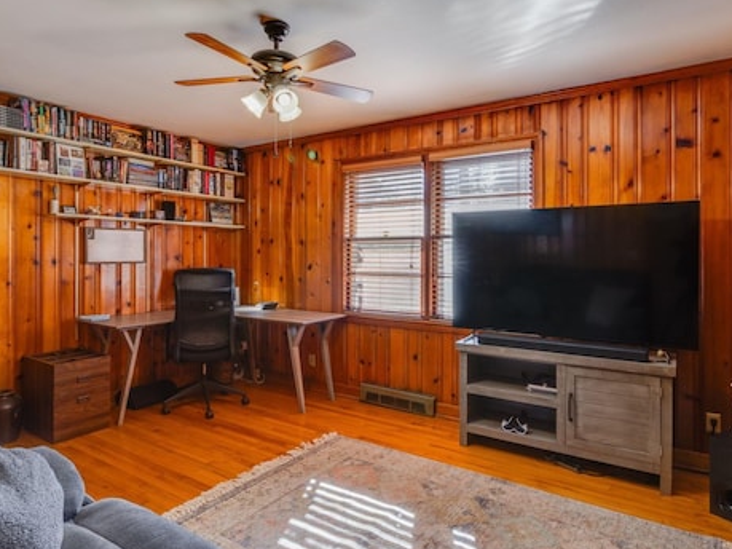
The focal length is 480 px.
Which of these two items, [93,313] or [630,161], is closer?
[630,161]

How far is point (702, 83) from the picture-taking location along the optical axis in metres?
2.93

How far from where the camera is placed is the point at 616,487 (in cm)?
276

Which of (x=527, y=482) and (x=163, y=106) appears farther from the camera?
(x=163, y=106)

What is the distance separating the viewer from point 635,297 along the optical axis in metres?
2.86

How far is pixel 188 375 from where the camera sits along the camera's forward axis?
476 centimetres

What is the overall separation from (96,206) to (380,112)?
2515 millimetres

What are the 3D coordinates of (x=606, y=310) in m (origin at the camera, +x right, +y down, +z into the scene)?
(1.46, 0.22, 2.94)

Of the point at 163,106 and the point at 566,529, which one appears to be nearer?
the point at 566,529

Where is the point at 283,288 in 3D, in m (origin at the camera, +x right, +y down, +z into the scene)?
(-0.85, 0.14, 4.88)

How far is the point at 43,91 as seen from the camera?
3.28m

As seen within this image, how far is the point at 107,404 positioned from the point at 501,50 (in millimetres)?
3632

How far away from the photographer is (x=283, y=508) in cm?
245

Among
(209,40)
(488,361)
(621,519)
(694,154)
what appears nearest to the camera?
(209,40)

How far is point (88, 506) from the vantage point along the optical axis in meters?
1.45

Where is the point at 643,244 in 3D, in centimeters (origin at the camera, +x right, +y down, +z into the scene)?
(162, -17, 283)

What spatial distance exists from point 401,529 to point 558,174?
251cm

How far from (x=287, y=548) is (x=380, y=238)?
8.76 feet

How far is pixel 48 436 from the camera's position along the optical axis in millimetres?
3301

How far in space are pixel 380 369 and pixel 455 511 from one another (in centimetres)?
187

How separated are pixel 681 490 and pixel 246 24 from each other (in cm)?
343

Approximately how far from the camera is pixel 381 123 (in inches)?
163

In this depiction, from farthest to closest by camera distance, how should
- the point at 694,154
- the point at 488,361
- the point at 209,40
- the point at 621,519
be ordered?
the point at 488,361 → the point at 694,154 → the point at 621,519 → the point at 209,40
